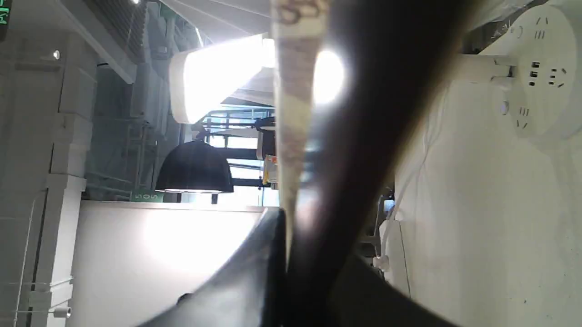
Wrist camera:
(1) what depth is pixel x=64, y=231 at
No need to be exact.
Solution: 410cm
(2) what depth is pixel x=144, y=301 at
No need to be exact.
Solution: 406cm
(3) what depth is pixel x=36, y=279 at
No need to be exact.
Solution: 385cm
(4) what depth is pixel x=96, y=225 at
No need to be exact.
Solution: 447cm
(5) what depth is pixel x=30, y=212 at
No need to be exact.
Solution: 394cm
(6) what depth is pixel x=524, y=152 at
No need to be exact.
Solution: 51cm
